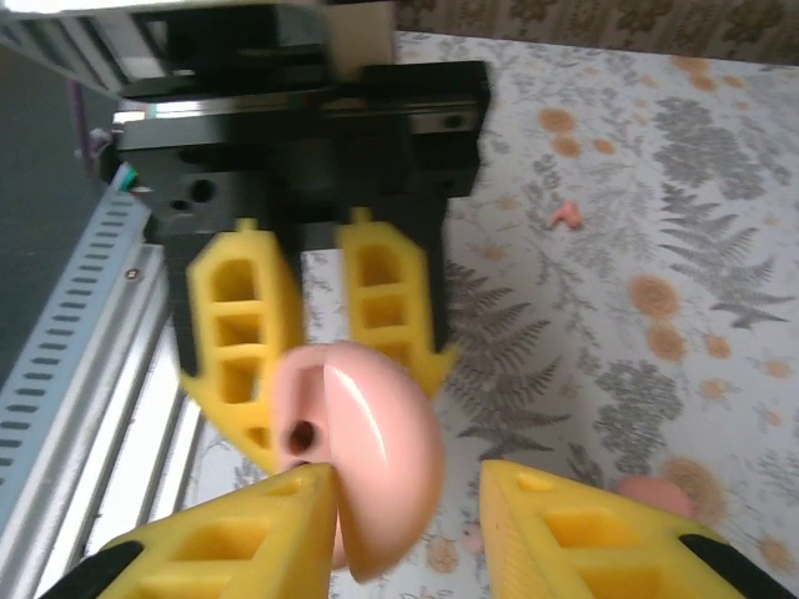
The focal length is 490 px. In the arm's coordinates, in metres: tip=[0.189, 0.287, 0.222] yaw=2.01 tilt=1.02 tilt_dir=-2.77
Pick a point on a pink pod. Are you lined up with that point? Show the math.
Pink pod: at (347, 408)
Spot straight below the gripper: (409, 484)
Gap right in the picture ≈ -0.012 m
Gap up in the picture ≈ 0.012 m
Picture right, in the arm's axes = (cos(yaw), sin(yaw)) = (cos(2.01), sin(2.01)) = (-0.425, 0.905)
Picture up, in the arm's axes = (-sin(yaw), cos(yaw)) = (-0.905, -0.425)
Move = gap right · picture right + gap up · picture up = -0.012 · (-0.425, 0.905) + 0.012 · (-0.905, -0.425) = (-0.006, -0.016) m
Goal = tip + move = (0.189, 0.287) + (-0.006, -0.016) = (0.183, 0.271) m
Distance to move = √((-0.006)² + (-0.016)²) = 0.017 m
Lined up (within 0.02 m)? 0.017 < 0.02, so yes
